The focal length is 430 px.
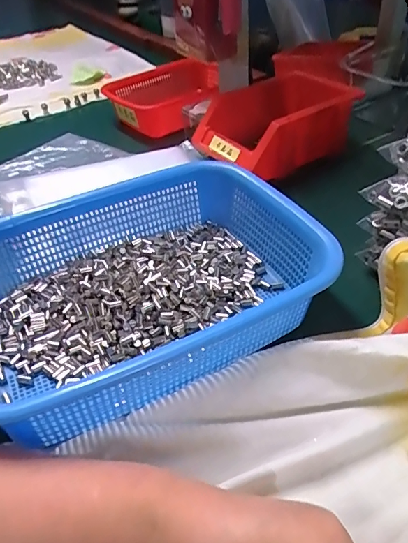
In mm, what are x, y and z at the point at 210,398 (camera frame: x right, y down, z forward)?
(4, 85, 289)

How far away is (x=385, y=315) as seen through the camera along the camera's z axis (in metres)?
0.340

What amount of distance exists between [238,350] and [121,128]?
0.506 metres

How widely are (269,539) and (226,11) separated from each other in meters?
0.493

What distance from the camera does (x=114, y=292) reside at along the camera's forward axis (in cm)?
37.0

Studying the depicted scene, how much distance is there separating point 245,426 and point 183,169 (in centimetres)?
24.9

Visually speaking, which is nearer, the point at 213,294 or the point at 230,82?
the point at 213,294

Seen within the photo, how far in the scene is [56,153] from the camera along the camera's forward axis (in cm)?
63.7

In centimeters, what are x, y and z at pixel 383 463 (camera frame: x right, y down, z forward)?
(11.4, 12.2, 27.3)

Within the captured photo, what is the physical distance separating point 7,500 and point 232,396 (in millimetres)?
142

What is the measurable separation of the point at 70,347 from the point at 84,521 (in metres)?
0.155

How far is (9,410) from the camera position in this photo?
0.742ft

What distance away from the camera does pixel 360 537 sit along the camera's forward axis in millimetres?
242

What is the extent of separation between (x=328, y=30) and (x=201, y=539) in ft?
2.731

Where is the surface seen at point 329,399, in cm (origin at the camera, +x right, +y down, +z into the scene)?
(8.6, 8.8, 29.4)

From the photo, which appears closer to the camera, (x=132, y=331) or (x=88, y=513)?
(x=88, y=513)

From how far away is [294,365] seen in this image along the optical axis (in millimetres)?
286

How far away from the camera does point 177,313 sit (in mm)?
360

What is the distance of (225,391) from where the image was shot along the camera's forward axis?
0.290 metres

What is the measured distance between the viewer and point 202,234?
441mm

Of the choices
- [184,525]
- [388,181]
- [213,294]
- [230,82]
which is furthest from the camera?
[230,82]

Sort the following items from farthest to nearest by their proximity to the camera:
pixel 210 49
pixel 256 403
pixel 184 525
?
1. pixel 210 49
2. pixel 256 403
3. pixel 184 525

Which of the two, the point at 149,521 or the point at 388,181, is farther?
the point at 388,181
